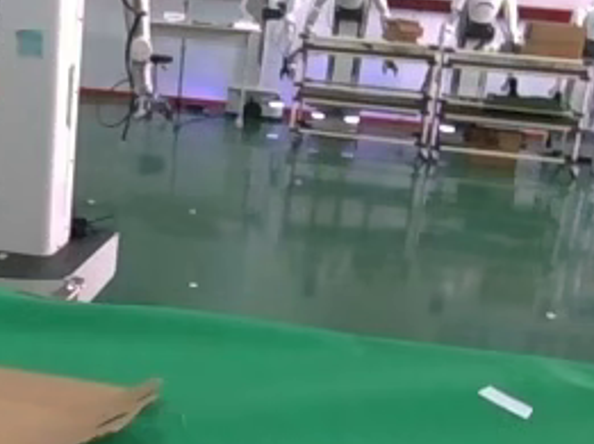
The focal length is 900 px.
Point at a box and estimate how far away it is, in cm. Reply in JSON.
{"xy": [545, 39], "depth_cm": 559.8}
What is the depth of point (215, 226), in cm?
410.8
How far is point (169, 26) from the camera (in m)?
6.50
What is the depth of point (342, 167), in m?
5.43
